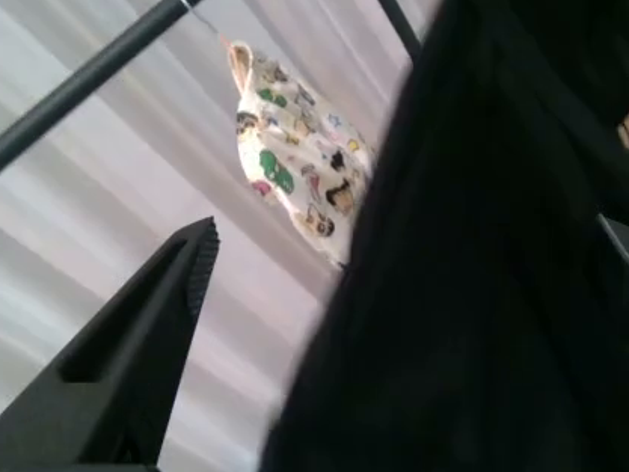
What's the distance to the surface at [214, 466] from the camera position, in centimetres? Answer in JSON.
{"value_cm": 144.5}
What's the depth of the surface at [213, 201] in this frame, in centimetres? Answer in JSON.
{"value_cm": 126.3}
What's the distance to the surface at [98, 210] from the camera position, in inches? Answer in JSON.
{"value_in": 45.2}
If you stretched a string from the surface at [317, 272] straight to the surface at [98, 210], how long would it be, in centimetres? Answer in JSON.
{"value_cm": 61.0}
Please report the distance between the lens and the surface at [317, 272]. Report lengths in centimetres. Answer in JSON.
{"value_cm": 146.8}
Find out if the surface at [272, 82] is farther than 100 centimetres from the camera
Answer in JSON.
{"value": false}
